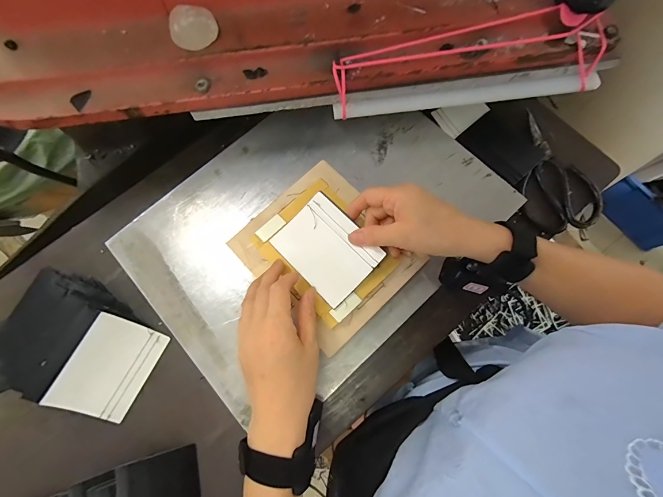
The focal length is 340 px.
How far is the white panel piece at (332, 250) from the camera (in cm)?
37.5
